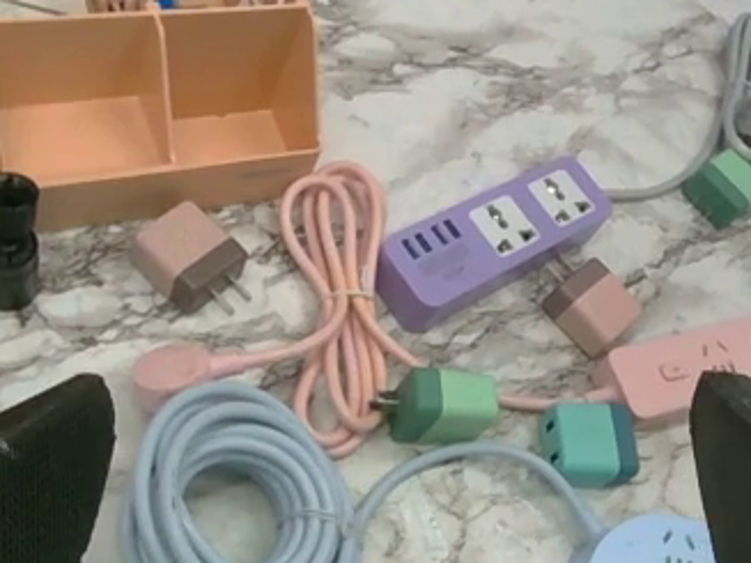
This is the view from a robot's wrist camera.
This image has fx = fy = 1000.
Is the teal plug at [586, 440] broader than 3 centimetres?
yes
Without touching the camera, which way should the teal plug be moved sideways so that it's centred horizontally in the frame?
left
